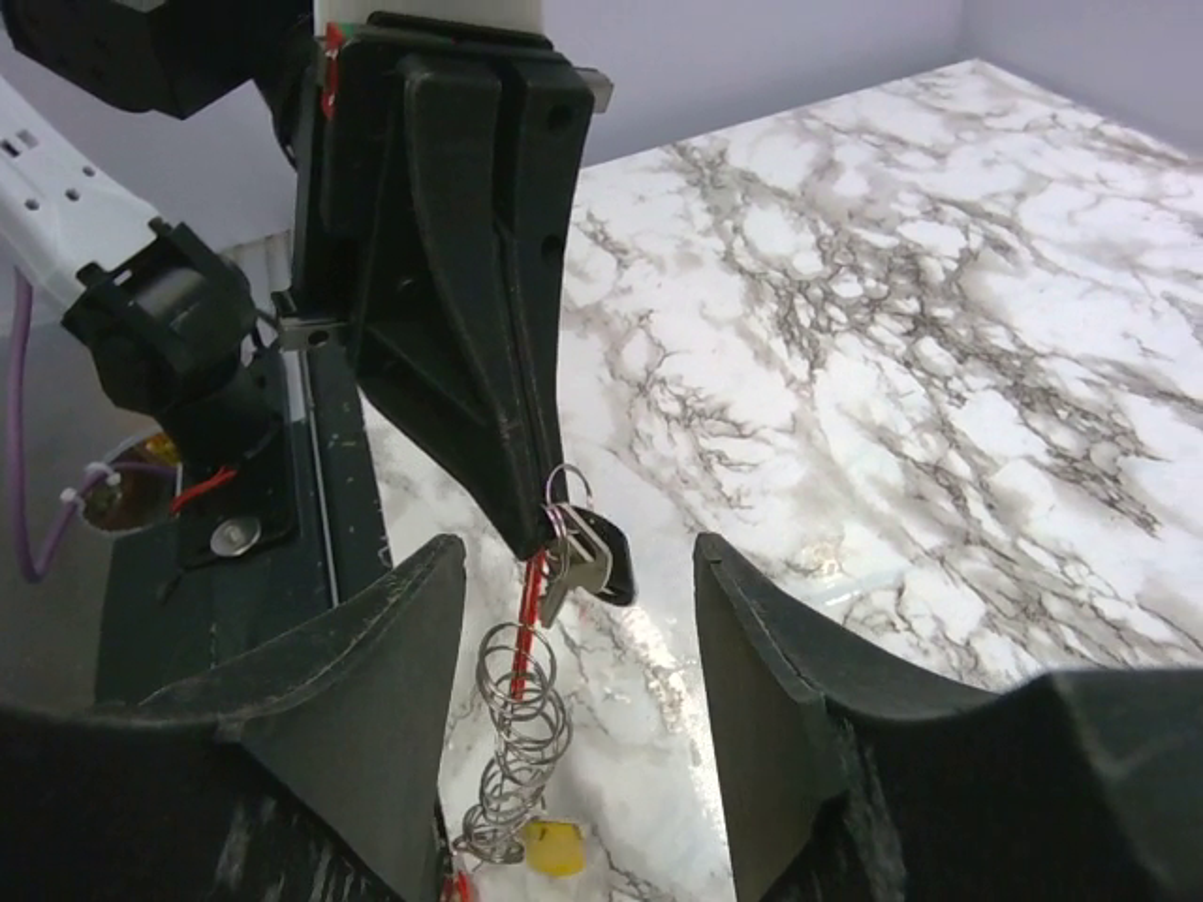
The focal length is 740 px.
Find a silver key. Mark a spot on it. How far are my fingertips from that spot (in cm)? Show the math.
Where the fingertips would meet: pixel (576, 553), depth: about 14.9 cm
Silver key: pixel (583, 562), depth: about 19.6 cm
Ahead = object depth - fingertip depth = 19.6 - 14.9 = 4.7 cm
Right of the fingertips: about 0.0 cm
Down from the fingertips: about 0.9 cm
Distance = sqrt(ahead^2 + right^2 + down^2) = sqrt(4.7^2 + 0.0^2 + 0.9^2) = 4.8 cm
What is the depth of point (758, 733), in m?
0.089
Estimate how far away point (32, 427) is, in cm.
54.0
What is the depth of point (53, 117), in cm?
58.5
